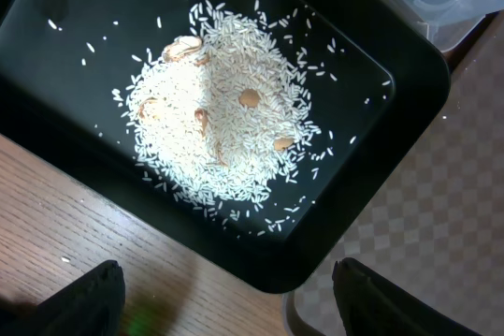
Q1. What is the forward (approach-axis) distance from the jaw tips to the black tray at pixel column 57, row 88? No need to be exact.
A1. I'd say 14 centimeters.

Q2. sideways offset the black tray at pixel column 57, row 88 vs gripper
No need to be exact.
A2. Approximately 11 centimeters left.

Q3. Before grasping, in my camera's picture, do I need to go up or down to point straight at the black tray at pixel column 57, row 88?
A3. Up, toward the black tray at pixel column 57, row 88.

